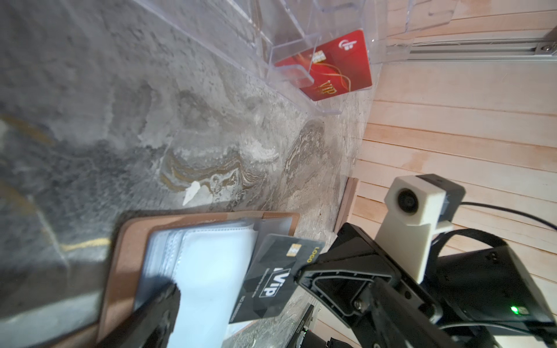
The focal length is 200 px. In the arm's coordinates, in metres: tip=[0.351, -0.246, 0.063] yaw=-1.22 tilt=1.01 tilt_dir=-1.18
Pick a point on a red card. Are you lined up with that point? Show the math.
Red card: at (339, 71)
Going straight down, the gripper lands at: (213, 258)
Gap right in the image ≈ 0.109 m
Gap up in the image ≈ 0.093 m
Image right, in the arm's axes = (cos(yaw), sin(yaw)) = (cos(-1.22), sin(-1.22)) = (0.344, -0.939)
Image up, in the arm's axes = (-sin(yaw), cos(yaw)) = (0.939, 0.344)
Move = gap right × image right + gap up × image up = 0.109 × (0.344, -0.939) + 0.093 × (0.939, 0.344) = (0.125, -0.070) m
New position = tip + move = (0.351, -0.246) + (0.125, -0.070) = (0.476, -0.316) m
Distance to move = √(0.125² + (-0.070)²) = 0.143 m
Lined up (within 0.02 m)? 0.143 ≥ 0.02, so no
